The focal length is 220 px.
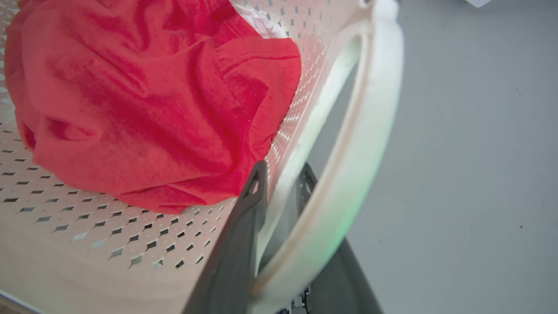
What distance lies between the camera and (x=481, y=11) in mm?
402

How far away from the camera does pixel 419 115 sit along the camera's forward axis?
41.3 cm

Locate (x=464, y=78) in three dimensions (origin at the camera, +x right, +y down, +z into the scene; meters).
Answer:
(0.370, -0.150, 0.413)

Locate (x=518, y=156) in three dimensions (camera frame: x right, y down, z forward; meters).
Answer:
(0.497, 0.006, 0.421)

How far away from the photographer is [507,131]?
0.419 meters

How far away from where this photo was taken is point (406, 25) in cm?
40.4

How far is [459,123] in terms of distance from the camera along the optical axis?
0.419 meters

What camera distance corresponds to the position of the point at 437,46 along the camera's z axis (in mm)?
408

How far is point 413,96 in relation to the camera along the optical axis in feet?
1.351

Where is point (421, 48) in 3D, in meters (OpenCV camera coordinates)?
(0.279, -0.204, 0.408)

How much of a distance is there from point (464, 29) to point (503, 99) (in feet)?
0.531

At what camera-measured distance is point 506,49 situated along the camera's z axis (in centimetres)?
40.8

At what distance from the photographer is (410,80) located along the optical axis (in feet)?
1.349
